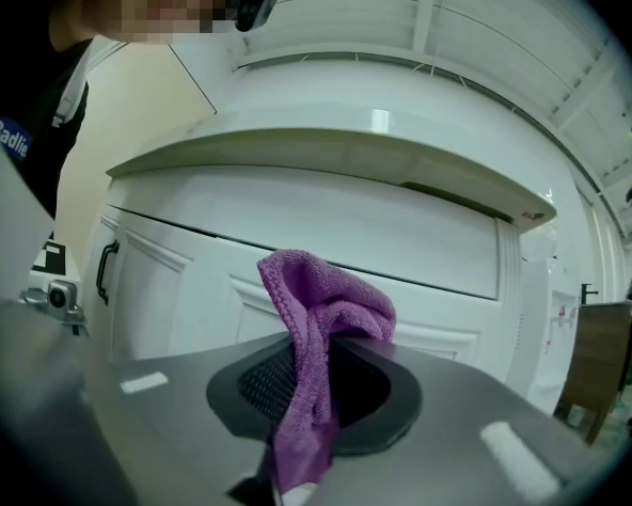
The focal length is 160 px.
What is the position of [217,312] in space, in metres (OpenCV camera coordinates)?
(-0.093, 0.055, 0.134)

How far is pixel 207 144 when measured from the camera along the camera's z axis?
0.504ft

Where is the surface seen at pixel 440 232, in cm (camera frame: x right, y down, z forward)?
(11.9, -2.0, 13.1)

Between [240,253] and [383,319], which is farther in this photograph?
[240,253]

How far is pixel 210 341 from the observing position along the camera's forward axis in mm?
130

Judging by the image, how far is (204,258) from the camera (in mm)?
155

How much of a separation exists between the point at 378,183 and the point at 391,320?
0.423 ft

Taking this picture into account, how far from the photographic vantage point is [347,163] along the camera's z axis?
0.468ft

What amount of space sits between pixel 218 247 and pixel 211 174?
11.8 cm

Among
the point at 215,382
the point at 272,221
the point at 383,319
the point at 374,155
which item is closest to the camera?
the point at 215,382

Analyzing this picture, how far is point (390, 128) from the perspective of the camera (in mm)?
104

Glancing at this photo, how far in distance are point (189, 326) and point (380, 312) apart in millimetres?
185

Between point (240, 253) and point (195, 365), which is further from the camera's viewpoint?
point (240, 253)

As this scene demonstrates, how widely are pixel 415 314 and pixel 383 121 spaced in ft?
0.530

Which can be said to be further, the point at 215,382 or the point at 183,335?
the point at 183,335

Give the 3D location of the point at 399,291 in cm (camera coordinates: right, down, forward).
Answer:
(6.5, 3.1, 11.5)

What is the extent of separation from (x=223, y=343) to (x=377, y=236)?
0.173 m

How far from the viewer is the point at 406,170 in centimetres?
12.7

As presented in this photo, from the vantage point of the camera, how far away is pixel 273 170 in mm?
171

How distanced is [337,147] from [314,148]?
23 millimetres

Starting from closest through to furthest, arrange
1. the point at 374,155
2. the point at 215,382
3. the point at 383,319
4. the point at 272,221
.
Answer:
the point at 215,382 < the point at 383,319 < the point at 374,155 < the point at 272,221

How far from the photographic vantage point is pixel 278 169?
0.170 meters

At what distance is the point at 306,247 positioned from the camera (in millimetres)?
145
